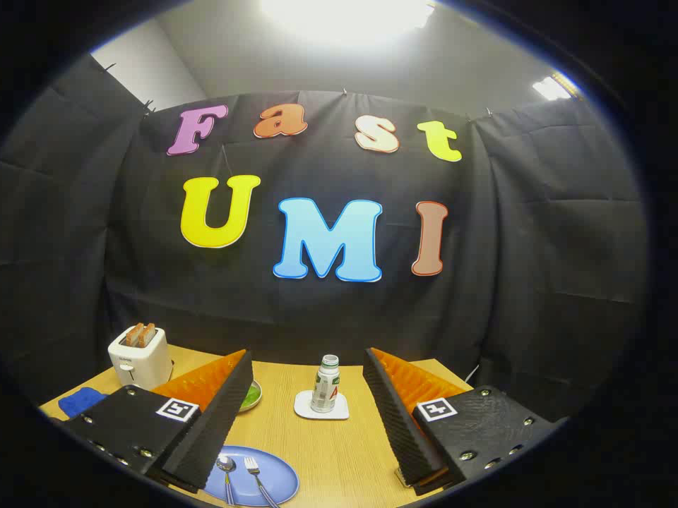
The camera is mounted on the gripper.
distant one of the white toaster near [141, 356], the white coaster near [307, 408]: white coaster
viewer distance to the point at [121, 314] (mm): 654
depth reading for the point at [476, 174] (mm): 801
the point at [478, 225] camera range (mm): 793
